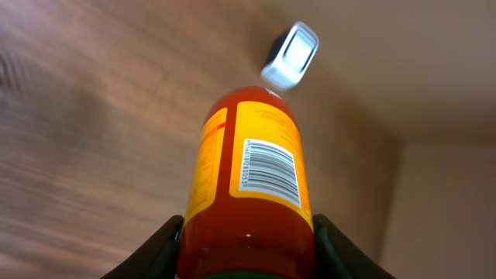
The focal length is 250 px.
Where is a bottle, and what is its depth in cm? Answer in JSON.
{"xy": [246, 235], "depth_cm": 7.0}
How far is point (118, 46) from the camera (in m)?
0.44
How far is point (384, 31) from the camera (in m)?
0.56
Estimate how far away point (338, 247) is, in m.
0.07
